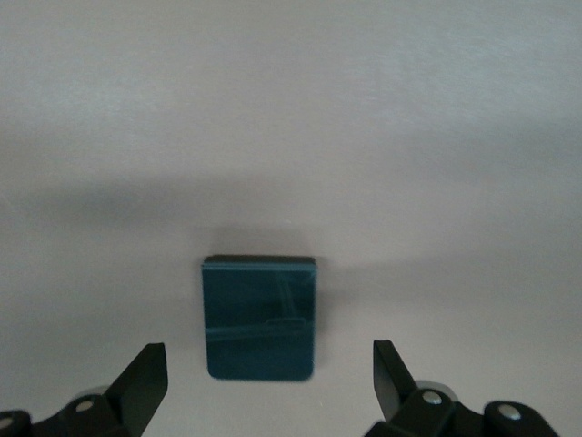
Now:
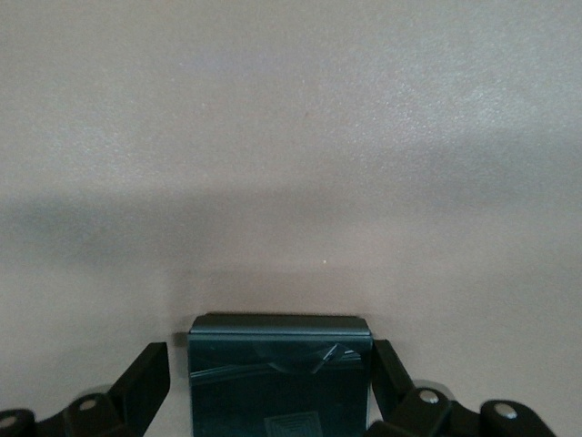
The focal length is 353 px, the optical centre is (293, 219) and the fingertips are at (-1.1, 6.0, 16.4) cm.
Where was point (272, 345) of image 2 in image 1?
[253, 273]
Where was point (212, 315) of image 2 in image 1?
[217, 256]
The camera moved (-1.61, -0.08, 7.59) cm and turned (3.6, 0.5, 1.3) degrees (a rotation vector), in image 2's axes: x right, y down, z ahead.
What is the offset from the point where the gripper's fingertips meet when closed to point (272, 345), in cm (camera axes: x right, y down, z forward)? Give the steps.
Same point in image 1: (253, 273)
Lens distortion: small
Corrected for the turn = (253, 273) rotated by (-3.6, -0.5, -1.3) degrees = (251, 297)
Shift in y = 297 - 345 = -48 px
Pixels from centre = 297 - 219 = 78 px
Depth = (focal length × move down - pixels from centre × move ahead) / shift = (353 × (-0.08) - 78 × 7.59) / (-48) = (-28.24 - 592.02) / (-48) = -620.26 / (-48) = 12.9 cm
Right of the camera = (x - centre x) × depth / focal length = (272 - 293) × 12.9 / 353 = -0.8 cm
Down from the camera = (y - centre y) × depth / focal length = (345 - 219) × 12.9 / 353 = 4.6 cm
Offset = (right, down, depth) - fingertips = (-0.8, 4.6, 12.9) - (-1.1, 6.0, 16.4) = (0.3, -1.4, -3.5) cm
Would closing now pinch that exact spot? maybe
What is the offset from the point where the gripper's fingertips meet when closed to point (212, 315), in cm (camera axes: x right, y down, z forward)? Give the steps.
Same point in image 1: (217, 256)
Lens distortion: small
Corrected for the turn = (217, 256) rotated by (-3.6, -0.5, -1.3) degrees = (214, 280)
Shift in y = 280 - 315 = -35 px
Pixels from centre = 280 - 219 = 61 px
Depth = (focal length × move down - pixels from centre × move ahead) / shift = (353 × (-0.08) - 61 × 7.59) / (-35) = (-28.24 - 462.99) / (-35) = -491.23 / (-35) = 14.0 cm
Right of the camera = (x - centre x) × depth / focal length = (212 - 293) × 14.0 / 353 = -3.2 cm
Down from the camera = (y - centre y) × depth / focal length = (315 - 219) × 14.0 / 353 = 3.8 cm
Offset = (right, down, depth) - fingertips = (-3.2, 3.8, 14.0) - (-1.1, 6.0, 16.4) = (-2.1, -2.2, -2.4) cm
Would closing now pinch that exact spot? no
